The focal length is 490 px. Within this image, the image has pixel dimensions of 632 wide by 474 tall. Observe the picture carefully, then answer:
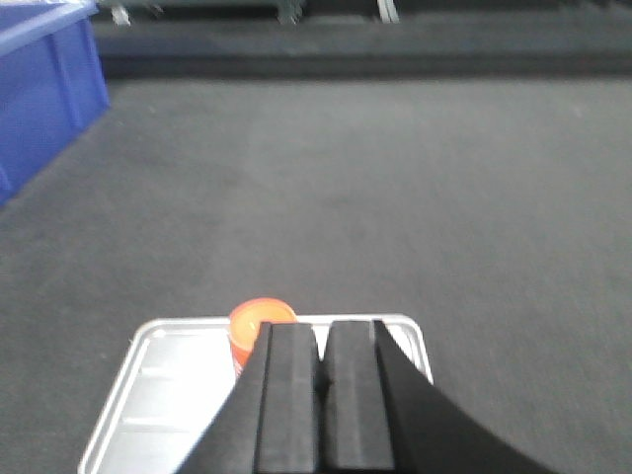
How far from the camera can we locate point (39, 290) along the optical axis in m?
0.463

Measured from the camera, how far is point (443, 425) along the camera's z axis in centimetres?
7.3

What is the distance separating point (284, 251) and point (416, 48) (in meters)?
0.568

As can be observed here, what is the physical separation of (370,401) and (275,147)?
0.645m

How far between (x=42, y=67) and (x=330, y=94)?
1.465 ft

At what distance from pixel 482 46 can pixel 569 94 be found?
0.172 metres

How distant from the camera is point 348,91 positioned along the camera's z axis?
0.881 m

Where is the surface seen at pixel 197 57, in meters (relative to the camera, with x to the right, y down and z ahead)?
(-0.224, -0.315, 0.942)

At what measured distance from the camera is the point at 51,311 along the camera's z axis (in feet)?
1.438

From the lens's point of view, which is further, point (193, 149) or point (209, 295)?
point (193, 149)

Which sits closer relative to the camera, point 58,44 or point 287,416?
point 287,416

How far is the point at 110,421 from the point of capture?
34.1 centimetres

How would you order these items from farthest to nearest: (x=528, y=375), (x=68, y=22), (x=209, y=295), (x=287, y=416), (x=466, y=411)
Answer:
(x=68, y=22)
(x=209, y=295)
(x=528, y=375)
(x=466, y=411)
(x=287, y=416)

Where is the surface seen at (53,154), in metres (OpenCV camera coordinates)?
(-0.365, -0.094, 0.689)

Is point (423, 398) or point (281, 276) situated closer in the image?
point (423, 398)

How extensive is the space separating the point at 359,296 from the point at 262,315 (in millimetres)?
148

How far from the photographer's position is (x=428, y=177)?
2.049 ft

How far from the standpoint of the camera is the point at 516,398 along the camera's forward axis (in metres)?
0.354

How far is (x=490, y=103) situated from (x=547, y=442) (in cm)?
61.5

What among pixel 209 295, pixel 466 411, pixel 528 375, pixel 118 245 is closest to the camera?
pixel 466 411

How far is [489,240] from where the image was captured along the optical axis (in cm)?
51.0

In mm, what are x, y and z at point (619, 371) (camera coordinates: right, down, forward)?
(231, 114, 370)

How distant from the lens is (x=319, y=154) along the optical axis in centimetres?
68.6
